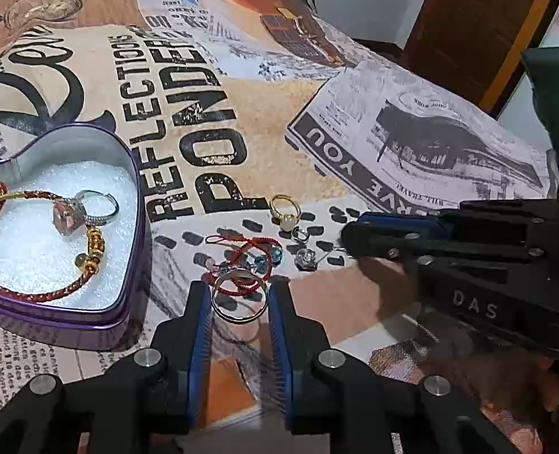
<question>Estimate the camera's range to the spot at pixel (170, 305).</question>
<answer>Looks like 6 in.</answer>
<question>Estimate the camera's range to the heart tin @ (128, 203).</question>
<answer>Looks like 5 in.</answer>
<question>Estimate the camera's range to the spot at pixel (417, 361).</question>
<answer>Looks like 6 in.</answer>
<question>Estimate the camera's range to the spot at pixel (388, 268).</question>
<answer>Looks like 8 in.</answer>
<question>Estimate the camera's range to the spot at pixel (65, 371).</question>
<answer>Looks like 4 in.</answer>
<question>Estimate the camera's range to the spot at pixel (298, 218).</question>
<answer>Looks like 8 in.</answer>
